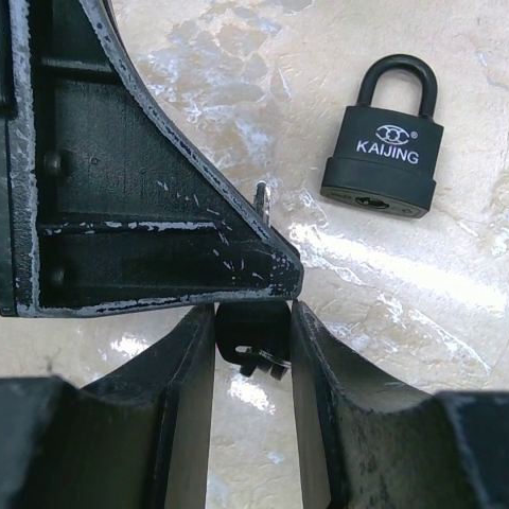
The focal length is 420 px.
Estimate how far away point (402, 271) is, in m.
0.233
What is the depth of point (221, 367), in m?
0.239
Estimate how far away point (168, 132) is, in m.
0.103
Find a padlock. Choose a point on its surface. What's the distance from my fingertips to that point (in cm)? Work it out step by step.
Where the fingertips would meet: at (253, 311), depth ≈ 14.9 cm
Padlock: at (380, 169), depth ≈ 21.0 cm
Forward = object depth - fingertip depth = 21.0 - 14.9 = 6.1 cm
Right of the fingertips ≈ 6.3 cm
Down from the fingertips ≈ -6.4 cm
Distance = sqrt(forward^2 + right^2 + down^2) = sqrt(6.1^2 + 6.3^2 + (-6.4)^2) = 10.9 cm
